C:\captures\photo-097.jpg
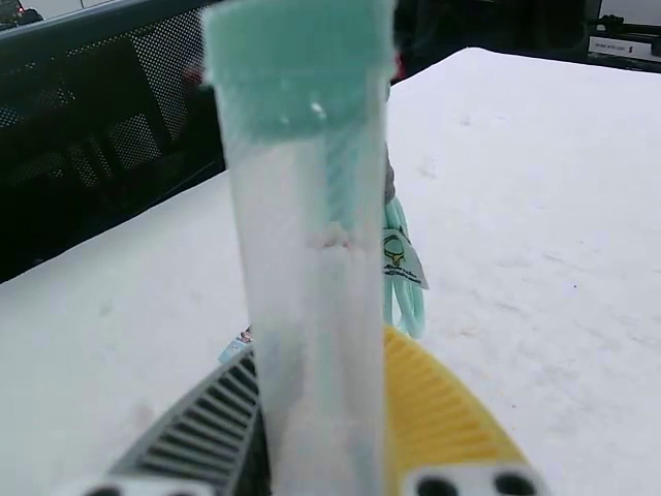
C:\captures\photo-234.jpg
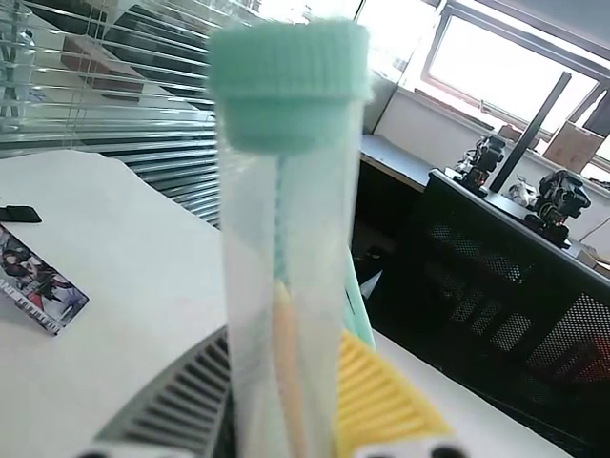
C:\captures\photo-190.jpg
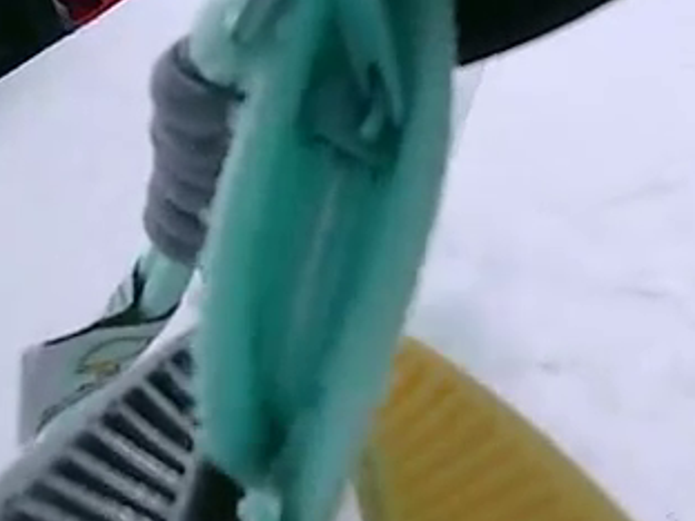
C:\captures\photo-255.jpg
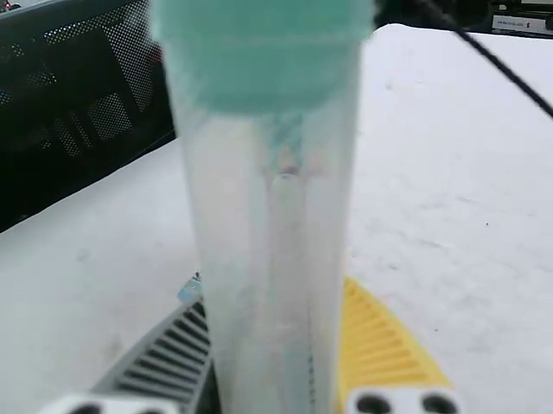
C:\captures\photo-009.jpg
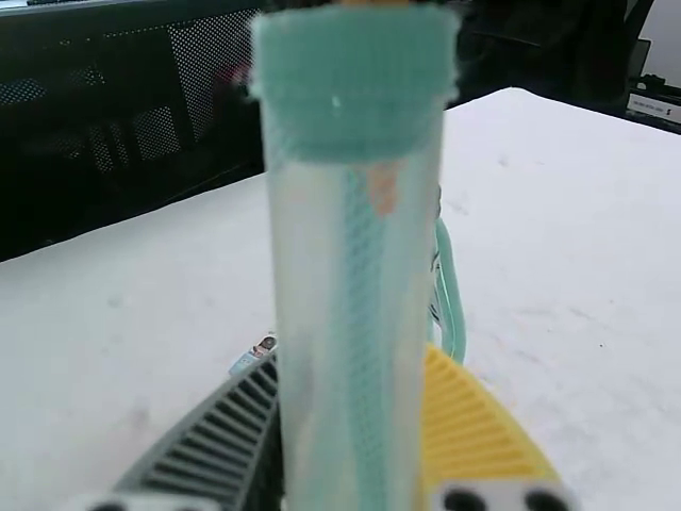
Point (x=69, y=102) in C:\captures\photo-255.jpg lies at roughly 54.2 cm from the camera.
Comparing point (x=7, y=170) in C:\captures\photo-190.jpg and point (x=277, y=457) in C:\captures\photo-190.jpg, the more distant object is point (x=7, y=170) in C:\captures\photo-190.jpg.
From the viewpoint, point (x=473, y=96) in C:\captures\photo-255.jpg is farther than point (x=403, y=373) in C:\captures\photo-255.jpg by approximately 33.6 cm.
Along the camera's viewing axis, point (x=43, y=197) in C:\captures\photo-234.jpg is 50.7 cm out.
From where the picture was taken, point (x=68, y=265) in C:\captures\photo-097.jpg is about 44.1 cm away.
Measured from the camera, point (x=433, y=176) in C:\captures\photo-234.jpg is 57.0 cm away.
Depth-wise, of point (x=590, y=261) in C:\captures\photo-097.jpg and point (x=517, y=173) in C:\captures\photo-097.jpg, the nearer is point (x=590, y=261) in C:\captures\photo-097.jpg.
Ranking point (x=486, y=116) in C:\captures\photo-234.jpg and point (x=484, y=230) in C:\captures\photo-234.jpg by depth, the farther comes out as point (x=486, y=116) in C:\captures\photo-234.jpg.
